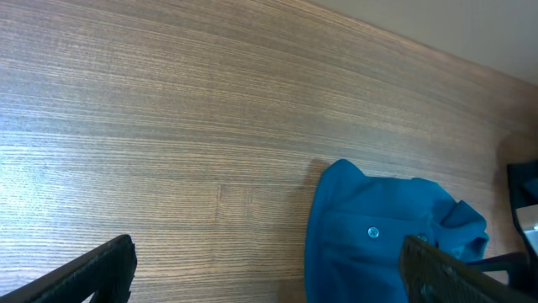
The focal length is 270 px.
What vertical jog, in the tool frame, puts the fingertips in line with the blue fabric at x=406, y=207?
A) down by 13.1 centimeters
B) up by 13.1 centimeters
A)
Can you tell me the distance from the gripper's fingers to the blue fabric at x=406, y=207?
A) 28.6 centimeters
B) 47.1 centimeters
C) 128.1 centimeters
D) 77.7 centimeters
A)
